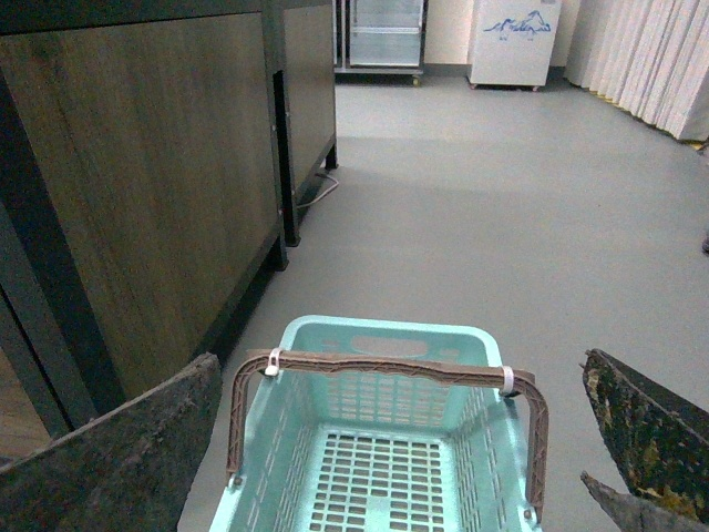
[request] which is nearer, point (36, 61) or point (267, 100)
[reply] Point (36, 61).
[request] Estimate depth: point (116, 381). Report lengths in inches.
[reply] Roughly 18 inches.
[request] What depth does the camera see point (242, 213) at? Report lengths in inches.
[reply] Roughly 32 inches.
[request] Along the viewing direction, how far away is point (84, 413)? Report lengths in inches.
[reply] Roughly 17 inches.
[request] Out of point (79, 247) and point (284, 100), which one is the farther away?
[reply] Point (284, 100).
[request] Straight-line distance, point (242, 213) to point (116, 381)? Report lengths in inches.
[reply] Roughly 17 inches.
